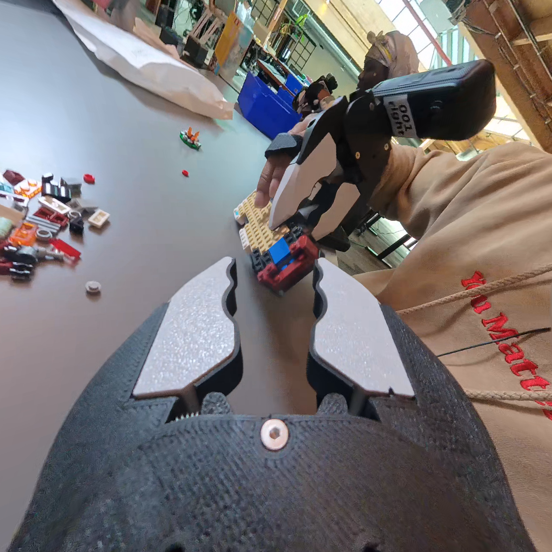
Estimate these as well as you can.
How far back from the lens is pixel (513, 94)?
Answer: 3.827 metres.
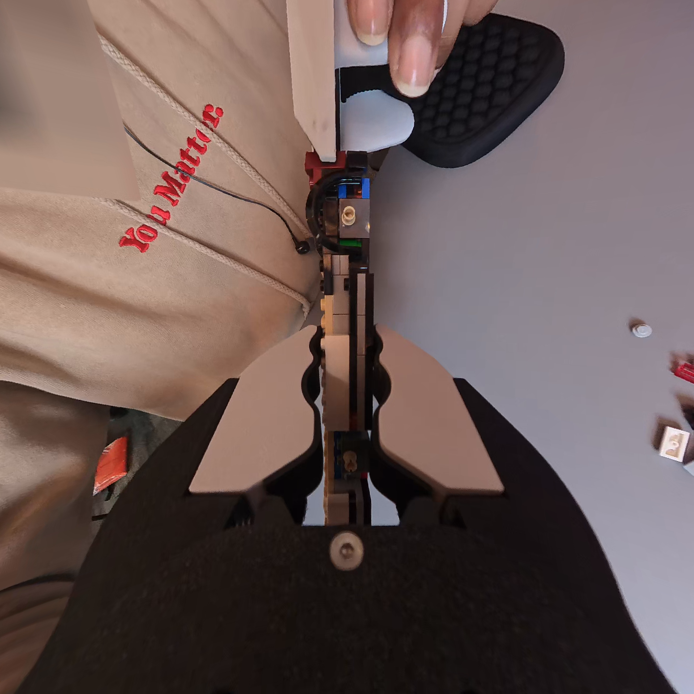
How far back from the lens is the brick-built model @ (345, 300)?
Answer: 0.116 metres.
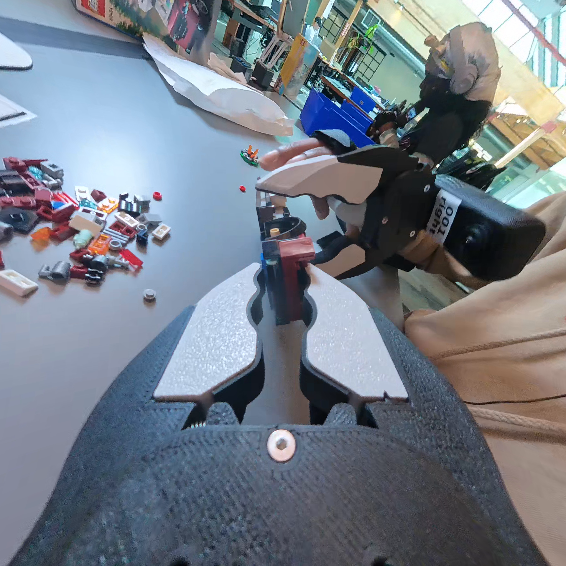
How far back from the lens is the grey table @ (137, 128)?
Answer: 0.277 metres.
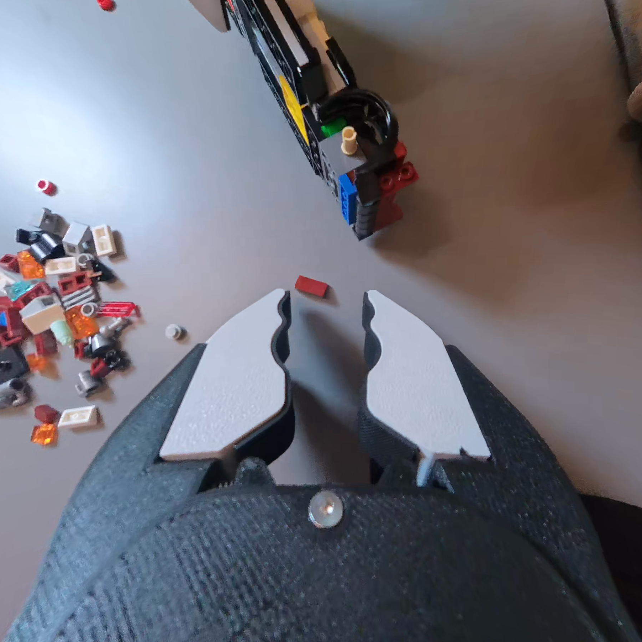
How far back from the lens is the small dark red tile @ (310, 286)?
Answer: 0.150 metres.
